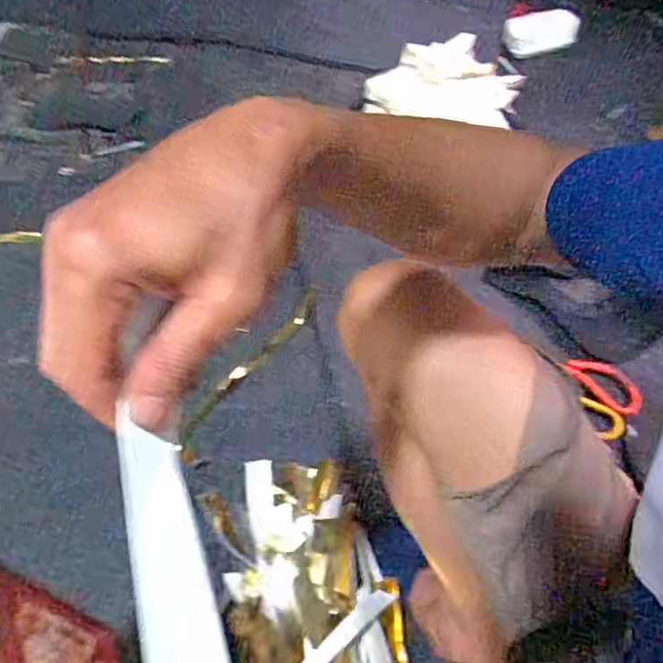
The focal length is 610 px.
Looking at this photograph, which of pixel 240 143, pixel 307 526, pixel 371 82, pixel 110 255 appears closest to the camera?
pixel 110 255

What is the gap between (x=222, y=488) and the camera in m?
0.778

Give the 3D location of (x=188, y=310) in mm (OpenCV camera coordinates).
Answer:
(-52, -8, 224)

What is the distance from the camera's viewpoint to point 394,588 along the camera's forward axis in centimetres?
67.0

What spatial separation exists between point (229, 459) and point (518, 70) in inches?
33.30

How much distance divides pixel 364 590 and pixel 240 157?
56.8 cm

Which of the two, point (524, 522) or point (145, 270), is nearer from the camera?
point (145, 270)

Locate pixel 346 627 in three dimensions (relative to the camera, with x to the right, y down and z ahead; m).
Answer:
(0.016, 0.301, 0.629)

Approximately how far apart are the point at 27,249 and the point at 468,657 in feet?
2.761

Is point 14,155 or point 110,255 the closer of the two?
point 110,255

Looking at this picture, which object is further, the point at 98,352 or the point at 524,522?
the point at 524,522

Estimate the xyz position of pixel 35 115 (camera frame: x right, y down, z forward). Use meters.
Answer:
(-0.547, -0.400, 1.147)

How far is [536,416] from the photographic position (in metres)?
0.484

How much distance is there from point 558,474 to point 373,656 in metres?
0.315

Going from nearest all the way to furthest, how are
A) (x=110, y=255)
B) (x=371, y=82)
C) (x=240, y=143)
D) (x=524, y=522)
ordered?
(x=110, y=255) → (x=240, y=143) → (x=524, y=522) → (x=371, y=82)

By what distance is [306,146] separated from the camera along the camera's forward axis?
0.797 feet

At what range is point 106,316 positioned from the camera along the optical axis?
216 millimetres

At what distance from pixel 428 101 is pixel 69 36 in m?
0.631

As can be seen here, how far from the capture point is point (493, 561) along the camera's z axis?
1.655 feet

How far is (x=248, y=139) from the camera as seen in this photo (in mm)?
228

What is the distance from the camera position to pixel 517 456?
0.478 meters

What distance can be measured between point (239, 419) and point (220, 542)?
0.158m

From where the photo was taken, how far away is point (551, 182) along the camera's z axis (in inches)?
13.98
